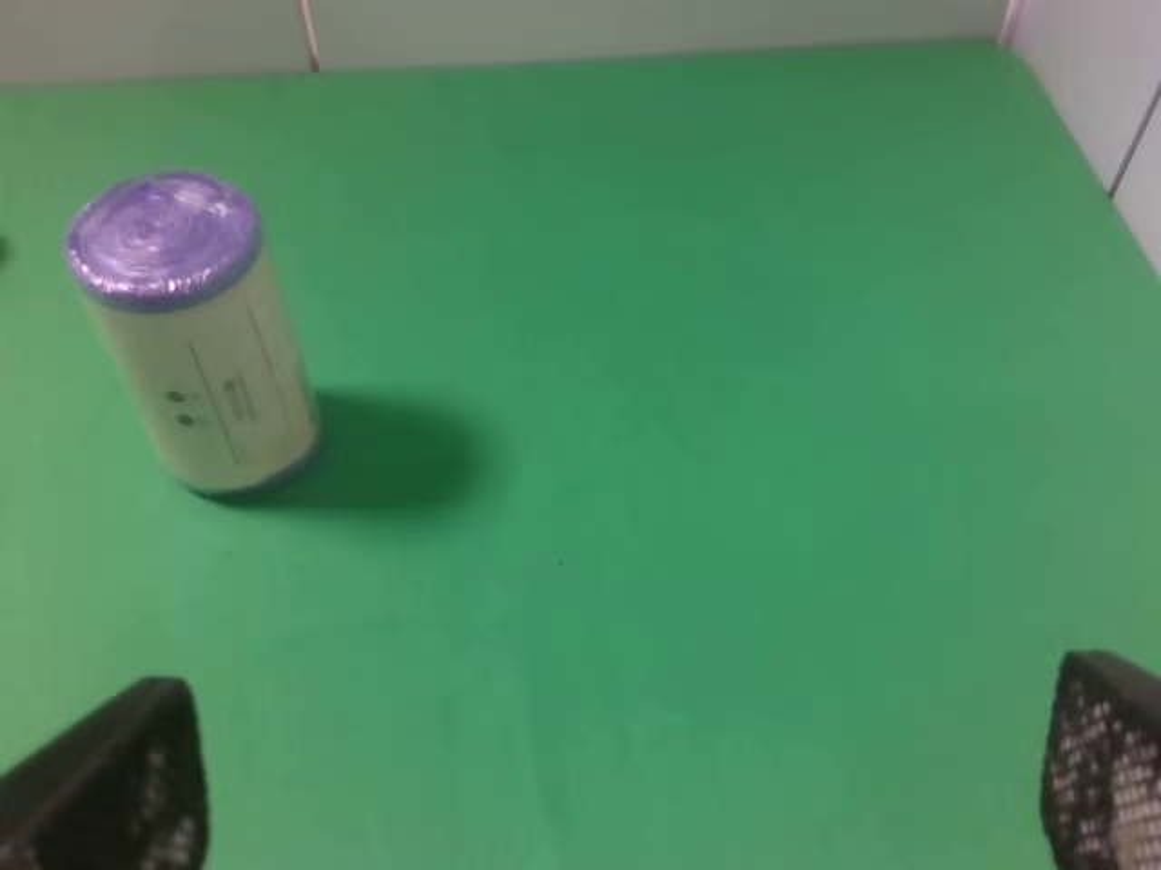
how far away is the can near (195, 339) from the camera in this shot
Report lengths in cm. Approximately 37.2 centimeters.
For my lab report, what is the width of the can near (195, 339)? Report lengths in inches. Maybe 2.3 inches.
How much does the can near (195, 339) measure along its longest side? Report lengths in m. Approximately 0.123 meters.
